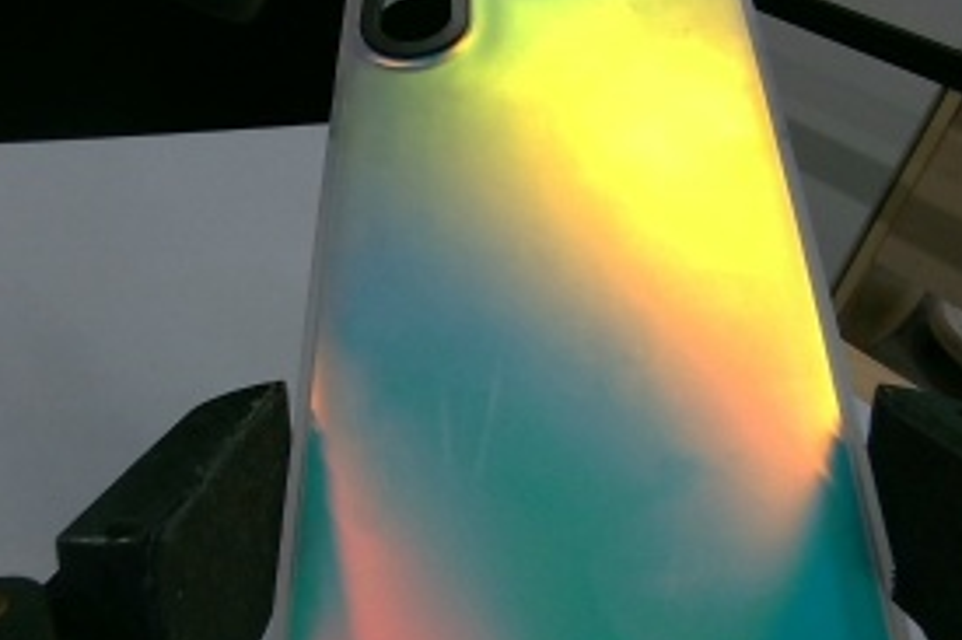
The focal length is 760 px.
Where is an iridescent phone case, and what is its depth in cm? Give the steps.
Location: (575, 396)
Edge pixels: (309, 367), (841, 367)
Span in the image = 841 - 309 = 532 px
True span ~ 6.8 cm
Distance from the camera = focal length * true span / span in the image = 760 * 6.8 / 532 = 9.7 cm
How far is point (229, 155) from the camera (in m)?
0.464
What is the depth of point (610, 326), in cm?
9.9
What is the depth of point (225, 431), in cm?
7.9
